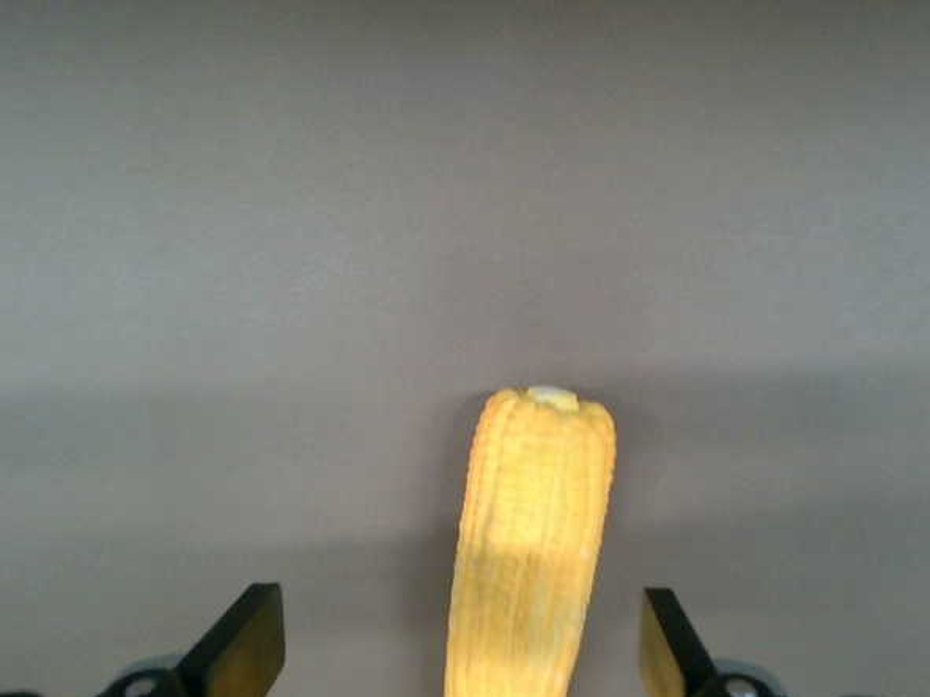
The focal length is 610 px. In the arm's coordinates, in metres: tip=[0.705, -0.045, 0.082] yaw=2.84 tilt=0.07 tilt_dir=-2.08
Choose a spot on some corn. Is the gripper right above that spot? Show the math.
Corn: pixel (543, 447)
Going straight down, the gripper lands at: (472, 549)
Offset right in the image ≈ 0.023 m
Offset up in the image ≈ 0.036 m
Image right, in the arm's axes = (cos(yaw), sin(yaw)) = (cos(2.84), sin(2.84)) = (-0.955, 0.297)
Image up, in the arm's axes = (-sin(yaw), cos(yaw)) = (-0.297, -0.955)
Move = offset right × image right + offset up × image up = 0.023 × (-0.955, 0.297) + 0.036 × (-0.297, -0.955) = (-0.033, -0.028) m
Goal = tip + move = (0.705, -0.045) + (-0.033, -0.028) = (0.672, -0.073) m
Length of the move = √((-0.033)² + (-0.028)²) = 0.043 m
Lined up (within 0.02 m)? 0.043 ≥ 0.02, so no
